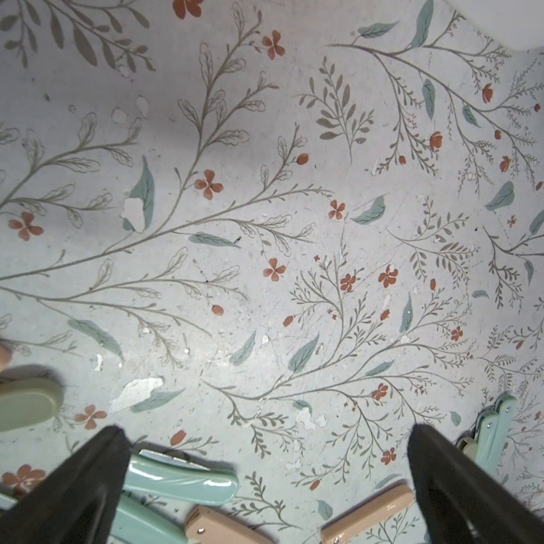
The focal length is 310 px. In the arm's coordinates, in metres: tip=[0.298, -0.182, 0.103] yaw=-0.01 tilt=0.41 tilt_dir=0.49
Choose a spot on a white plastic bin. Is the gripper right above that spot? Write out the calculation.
White plastic bin: at (524, 23)
Where the gripper would land: (216, 315)
Offset right in the image ≈ 0.179 m
Offset up in the image ≈ 0.154 m
Image right, in the arm's axes = (cos(yaw), sin(yaw)) = (cos(-0.01), sin(-0.01)) = (1.000, -0.010)
Image up, in the arm's axes = (-sin(yaw), cos(yaw)) = (0.010, 1.000)
Move = offset right × image right + offset up × image up = 0.179 × (1.000, -0.010) + 0.154 × (0.010, 1.000) = (0.181, 0.152) m
New position = tip + move = (0.298, -0.182) + (0.181, 0.152) = (0.479, -0.030) m
Length of the move = √(0.181² + 0.152²) = 0.236 m
Lined up (within 0.02 m)? 0.236 ≥ 0.02, so no
